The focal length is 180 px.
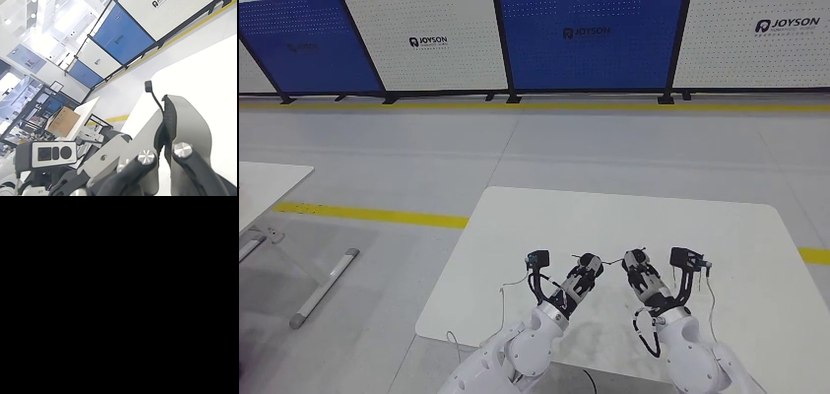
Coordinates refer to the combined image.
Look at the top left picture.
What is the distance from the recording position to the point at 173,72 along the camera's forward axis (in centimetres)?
58.2

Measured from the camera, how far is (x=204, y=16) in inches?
91.42

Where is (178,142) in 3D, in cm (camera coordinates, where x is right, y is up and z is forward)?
(3.2, -2.4, 8.9)

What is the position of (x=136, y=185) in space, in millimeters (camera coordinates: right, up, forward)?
(8, -41, 81)

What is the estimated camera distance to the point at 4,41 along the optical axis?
15.021 feet

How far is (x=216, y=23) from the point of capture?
1.910 metres

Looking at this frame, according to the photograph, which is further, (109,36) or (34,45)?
(34,45)

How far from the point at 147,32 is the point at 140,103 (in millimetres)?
2589

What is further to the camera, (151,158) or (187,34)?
(187,34)

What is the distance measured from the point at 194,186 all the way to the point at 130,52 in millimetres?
3654

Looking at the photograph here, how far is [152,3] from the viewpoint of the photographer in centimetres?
251.9

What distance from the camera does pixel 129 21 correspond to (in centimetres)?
303.5

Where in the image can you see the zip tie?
(154, 96)

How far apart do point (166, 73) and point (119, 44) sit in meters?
3.088

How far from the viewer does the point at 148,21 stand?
2785 millimetres

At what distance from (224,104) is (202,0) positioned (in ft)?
7.743

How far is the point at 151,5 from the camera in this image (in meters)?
2.552

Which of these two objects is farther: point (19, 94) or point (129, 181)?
point (19, 94)
